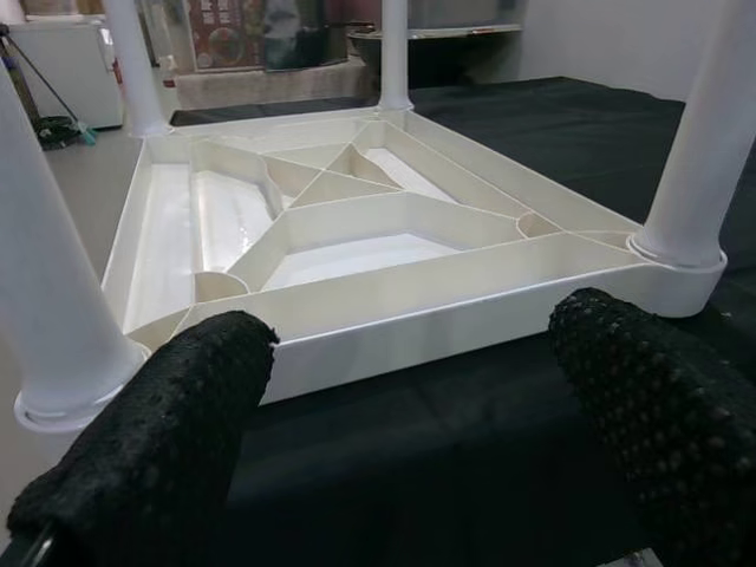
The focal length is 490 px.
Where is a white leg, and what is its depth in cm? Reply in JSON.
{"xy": [148, 121], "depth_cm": 59.9}
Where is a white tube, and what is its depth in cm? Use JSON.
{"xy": [678, 235], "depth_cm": 28.4}
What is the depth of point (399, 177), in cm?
54.3
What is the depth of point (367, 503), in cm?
20.4
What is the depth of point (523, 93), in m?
0.941
